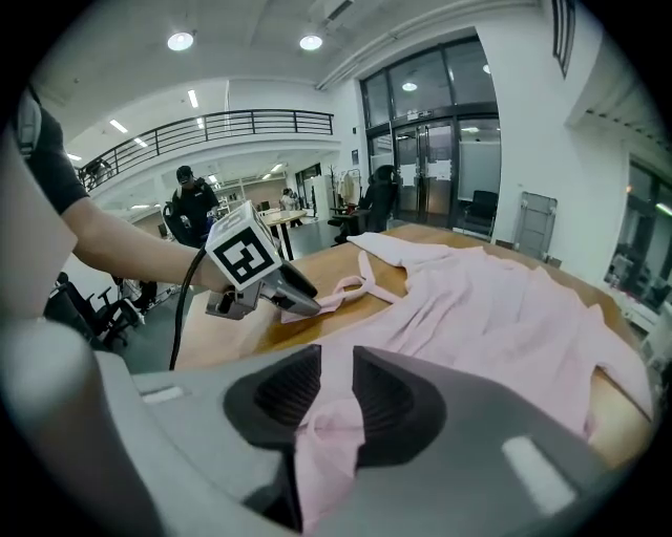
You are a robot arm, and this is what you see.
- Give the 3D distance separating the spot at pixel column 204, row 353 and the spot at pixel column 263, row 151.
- 16.4 ft.
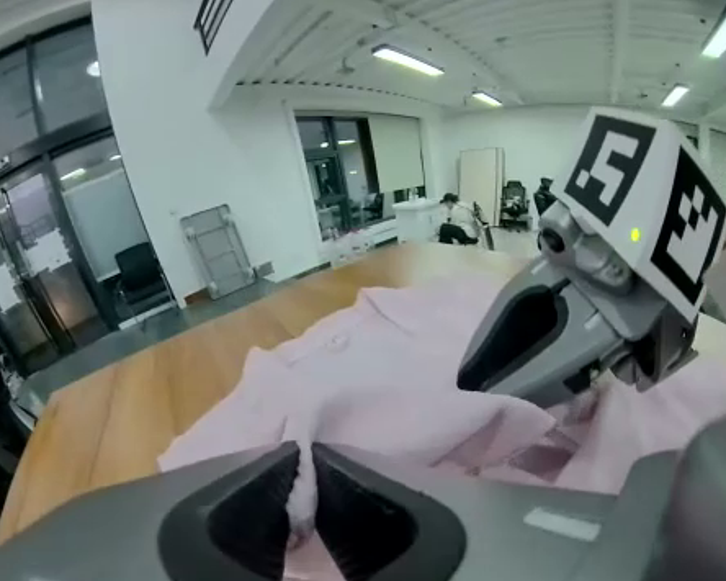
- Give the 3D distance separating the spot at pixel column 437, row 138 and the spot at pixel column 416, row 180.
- 4.2 ft.
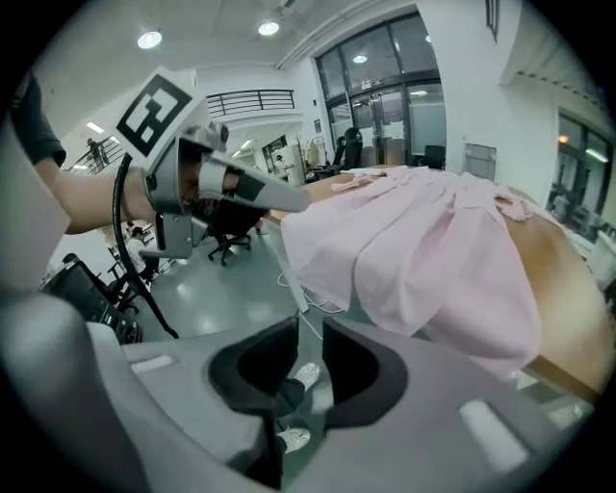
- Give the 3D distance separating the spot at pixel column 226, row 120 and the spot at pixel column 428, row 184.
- 17.0 ft.
